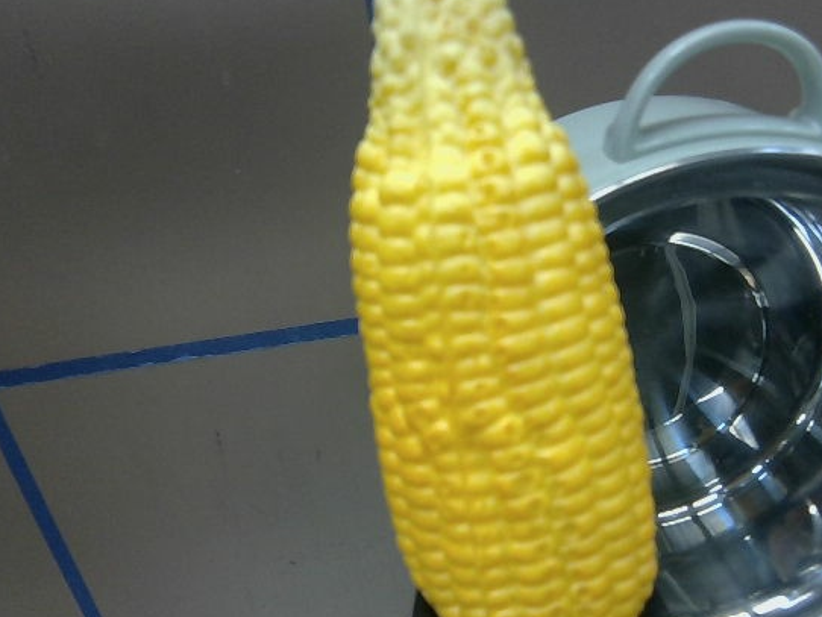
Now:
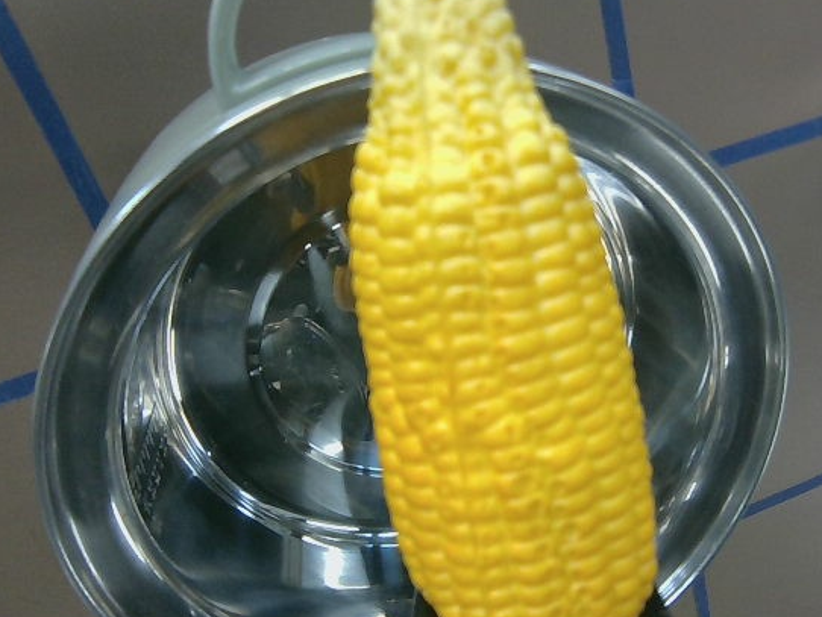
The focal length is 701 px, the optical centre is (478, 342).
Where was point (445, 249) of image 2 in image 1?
moved
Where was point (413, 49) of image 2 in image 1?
moved
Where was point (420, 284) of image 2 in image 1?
moved
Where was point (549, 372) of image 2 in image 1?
moved
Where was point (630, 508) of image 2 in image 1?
moved
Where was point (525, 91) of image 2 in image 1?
moved
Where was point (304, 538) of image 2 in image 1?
hidden
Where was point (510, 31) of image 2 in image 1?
moved
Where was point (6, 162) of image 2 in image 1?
hidden
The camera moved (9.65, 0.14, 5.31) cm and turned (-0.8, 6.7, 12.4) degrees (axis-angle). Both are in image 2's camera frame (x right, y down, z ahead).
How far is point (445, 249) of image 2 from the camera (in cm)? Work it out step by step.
Same point in image 1: it moved, so can't triangulate
Depth ≈ 9.9 cm
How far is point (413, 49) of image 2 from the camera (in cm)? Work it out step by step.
Same point in image 1: it moved, so can't triangulate
Depth ≈ 9.9 cm
